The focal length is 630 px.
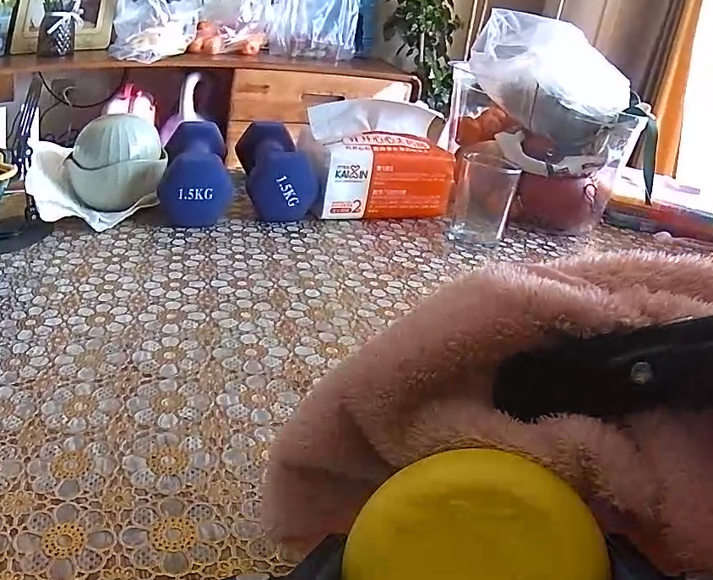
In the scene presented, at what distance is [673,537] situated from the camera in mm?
115

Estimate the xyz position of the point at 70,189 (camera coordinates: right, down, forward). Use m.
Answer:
(-0.263, -0.098, 0.534)

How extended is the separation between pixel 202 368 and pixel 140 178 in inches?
9.65

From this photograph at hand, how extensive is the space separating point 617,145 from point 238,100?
123.3 centimetres

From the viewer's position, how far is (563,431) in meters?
0.129

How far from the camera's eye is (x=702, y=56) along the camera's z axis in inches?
57.12

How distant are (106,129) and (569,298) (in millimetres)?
489

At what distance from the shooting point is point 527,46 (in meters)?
0.562

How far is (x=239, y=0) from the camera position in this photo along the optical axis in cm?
172.5

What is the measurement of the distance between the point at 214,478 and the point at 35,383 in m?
0.130

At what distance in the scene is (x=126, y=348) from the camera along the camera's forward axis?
358 millimetres

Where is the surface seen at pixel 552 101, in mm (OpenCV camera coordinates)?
(178, -185, 568)

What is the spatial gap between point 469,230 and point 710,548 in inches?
18.90

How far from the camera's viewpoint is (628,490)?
0.120 metres

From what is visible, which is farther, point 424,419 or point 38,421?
point 38,421

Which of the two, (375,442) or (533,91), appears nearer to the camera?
(375,442)

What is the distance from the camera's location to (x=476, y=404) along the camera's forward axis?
0.144 metres

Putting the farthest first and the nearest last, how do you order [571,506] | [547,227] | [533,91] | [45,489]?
[547,227] → [533,91] → [45,489] → [571,506]

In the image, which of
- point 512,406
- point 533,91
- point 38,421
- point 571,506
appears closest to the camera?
point 571,506

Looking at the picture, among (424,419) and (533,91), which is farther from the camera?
(533,91)

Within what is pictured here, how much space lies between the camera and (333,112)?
0.575 meters

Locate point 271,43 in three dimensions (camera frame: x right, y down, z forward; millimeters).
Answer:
(-269, -725, 1758)

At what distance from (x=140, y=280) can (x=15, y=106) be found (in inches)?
63.07
